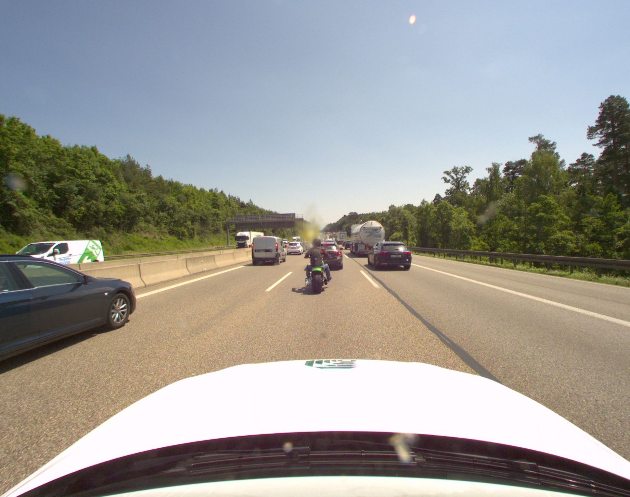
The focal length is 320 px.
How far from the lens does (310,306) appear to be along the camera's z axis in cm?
746

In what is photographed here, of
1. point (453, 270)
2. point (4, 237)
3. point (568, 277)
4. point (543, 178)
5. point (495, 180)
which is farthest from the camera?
point (495, 180)

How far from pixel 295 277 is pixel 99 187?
52285 millimetres

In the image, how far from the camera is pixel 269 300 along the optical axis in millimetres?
8337

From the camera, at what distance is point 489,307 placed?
687cm

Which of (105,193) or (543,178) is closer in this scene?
(543,178)

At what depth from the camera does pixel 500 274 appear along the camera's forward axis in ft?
42.8

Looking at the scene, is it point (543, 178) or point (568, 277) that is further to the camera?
point (543, 178)

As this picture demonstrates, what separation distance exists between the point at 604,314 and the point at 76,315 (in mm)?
9245

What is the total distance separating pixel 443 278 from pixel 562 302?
4.92m

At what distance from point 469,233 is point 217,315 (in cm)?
4351

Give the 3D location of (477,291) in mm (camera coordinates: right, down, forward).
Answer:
(4723, 1235, 8996)

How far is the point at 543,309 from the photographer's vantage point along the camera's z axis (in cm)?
653

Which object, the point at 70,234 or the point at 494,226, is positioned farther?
the point at 70,234

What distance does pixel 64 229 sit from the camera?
151 feet

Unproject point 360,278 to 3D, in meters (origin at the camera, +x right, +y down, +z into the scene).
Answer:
(1.81, 1.19, 12.46)

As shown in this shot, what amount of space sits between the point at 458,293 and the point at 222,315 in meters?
6.29

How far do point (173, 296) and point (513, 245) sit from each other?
125 ft

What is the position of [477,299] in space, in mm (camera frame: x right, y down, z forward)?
(4068, 1260, 7769)

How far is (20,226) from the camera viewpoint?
37727 millimetres

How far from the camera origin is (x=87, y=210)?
47496 mm

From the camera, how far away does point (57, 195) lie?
145 ft

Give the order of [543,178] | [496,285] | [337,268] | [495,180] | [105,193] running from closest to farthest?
[496,285], [337,268], [543,178], [105,193], [495,180]
